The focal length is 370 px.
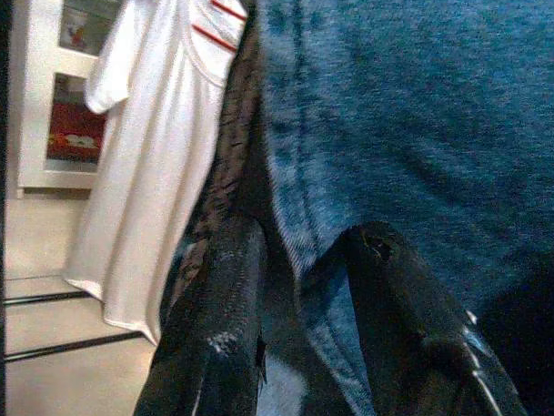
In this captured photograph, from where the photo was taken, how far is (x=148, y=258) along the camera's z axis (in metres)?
0.811

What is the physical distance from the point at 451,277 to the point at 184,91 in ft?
2.018

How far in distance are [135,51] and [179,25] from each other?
0.094 metres

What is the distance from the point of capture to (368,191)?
96mm

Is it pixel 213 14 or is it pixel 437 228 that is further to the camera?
pixel 213 14

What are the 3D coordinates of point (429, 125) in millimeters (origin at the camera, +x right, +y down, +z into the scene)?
(37, -20, 89)

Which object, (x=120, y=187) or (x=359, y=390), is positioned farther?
(x=120, y=187)

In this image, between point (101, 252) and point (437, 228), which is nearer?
point (437, 228)

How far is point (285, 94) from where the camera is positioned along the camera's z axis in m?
0.084

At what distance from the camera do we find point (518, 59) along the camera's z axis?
91 millimetres

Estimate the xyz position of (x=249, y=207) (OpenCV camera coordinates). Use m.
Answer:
(-0.007, 0.000, 0.102)

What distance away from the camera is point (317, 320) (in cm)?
9.7

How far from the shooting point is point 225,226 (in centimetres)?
8.8

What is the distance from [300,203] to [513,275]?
6.3cm

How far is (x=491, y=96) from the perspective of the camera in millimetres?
87

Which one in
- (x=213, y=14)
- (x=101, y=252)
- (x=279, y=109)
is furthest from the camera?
(x=101, y=252)

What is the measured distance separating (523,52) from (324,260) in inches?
2.80

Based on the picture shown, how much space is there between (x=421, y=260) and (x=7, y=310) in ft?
3.316

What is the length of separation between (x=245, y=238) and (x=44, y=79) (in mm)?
989

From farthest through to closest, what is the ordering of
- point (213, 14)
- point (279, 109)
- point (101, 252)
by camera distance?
point (101, 252) > point (213, 14) > point (279, 109)

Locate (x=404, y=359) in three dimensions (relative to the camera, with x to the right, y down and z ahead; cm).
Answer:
(2.2, 2.6, 6.3)

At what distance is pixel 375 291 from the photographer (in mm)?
75

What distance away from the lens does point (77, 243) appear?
0.848 m
